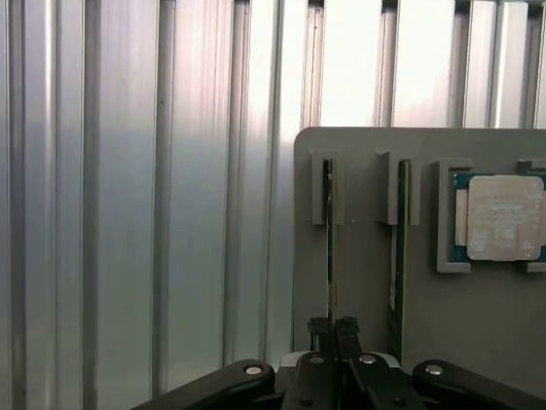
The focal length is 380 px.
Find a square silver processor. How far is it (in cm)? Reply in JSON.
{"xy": [504, 228], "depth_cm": 19.3}
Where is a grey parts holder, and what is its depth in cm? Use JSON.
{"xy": [509, 323], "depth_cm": 20.8}
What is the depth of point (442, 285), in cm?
20.6
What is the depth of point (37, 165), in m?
0.209
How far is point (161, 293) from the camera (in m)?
0.214
